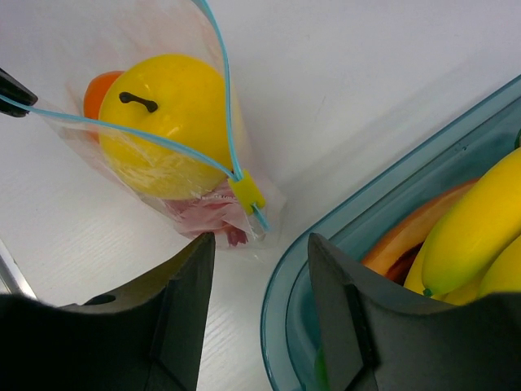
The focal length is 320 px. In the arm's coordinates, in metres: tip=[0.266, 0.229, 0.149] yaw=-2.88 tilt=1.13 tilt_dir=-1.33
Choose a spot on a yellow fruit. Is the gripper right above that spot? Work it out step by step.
Yellow fruit: pixel (482, 224)
Going straight down, the gripper lands at: (256, 260)
Error right in the picture ≈ 0.126 m
Error up in the picture ≈ 0.011 m
Picture right, in the arm's axes = (cos(yaw), sin(yaw)) = (cos(-2.88), sin(-2.88)) = (-0.966, -0.259)
Picture up, in the arm's axes = (-sin(yaw), cos(yaw)) = (0.259, -0.966)
Move = error right × picture right + error up × picture up = 0.126 × (-0.966, -0.259) + 0.011 × (0.259, -0.966) = (-0.119, -0.043) m
Target = tip + move = (0.266, 0.229) + (-0.119, -0.043) = (0.147, 0.186) m
Length of the move = √((-0.119)² + (-0.043)²) = 0.127 m
Lined up (within 0.02 m)? 0.127 ≥ 0.02, so no
